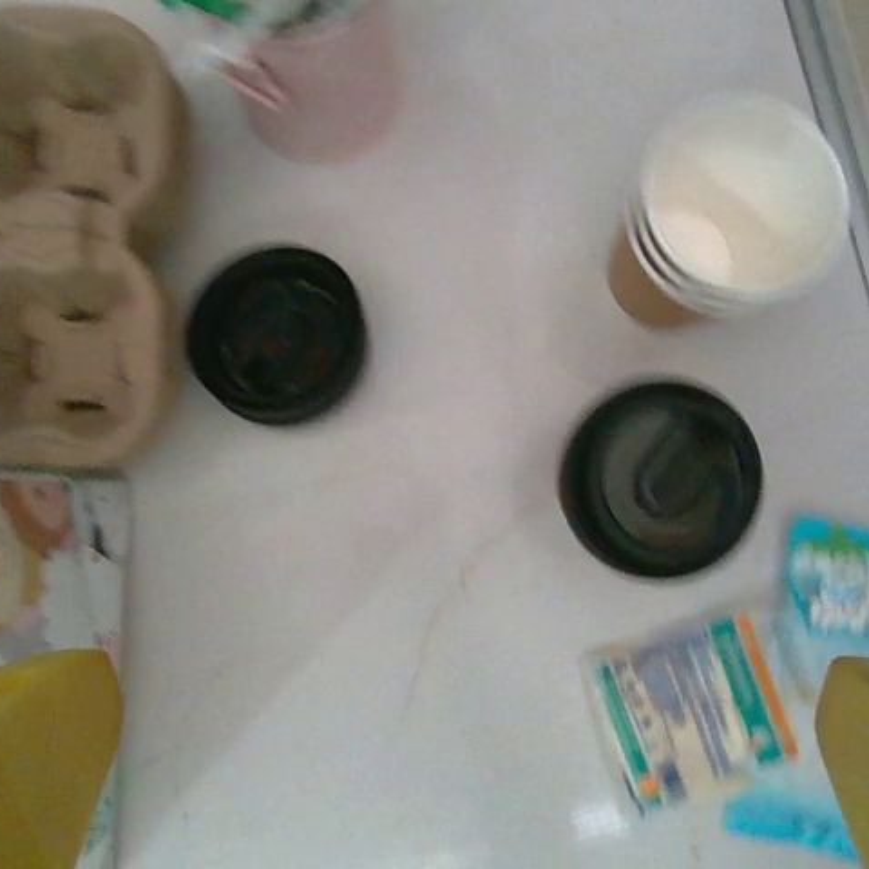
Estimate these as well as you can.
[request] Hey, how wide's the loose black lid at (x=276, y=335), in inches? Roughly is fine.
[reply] Close to 3 in.
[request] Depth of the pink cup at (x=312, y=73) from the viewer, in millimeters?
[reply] Depth: 324 mm.
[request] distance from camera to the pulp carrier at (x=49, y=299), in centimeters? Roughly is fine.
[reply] Somewhere near 35 cm.
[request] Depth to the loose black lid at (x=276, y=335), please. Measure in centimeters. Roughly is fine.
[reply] The depth is 37 cm.
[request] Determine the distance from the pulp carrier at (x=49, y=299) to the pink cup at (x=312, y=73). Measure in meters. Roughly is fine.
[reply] roughly 0.17 m
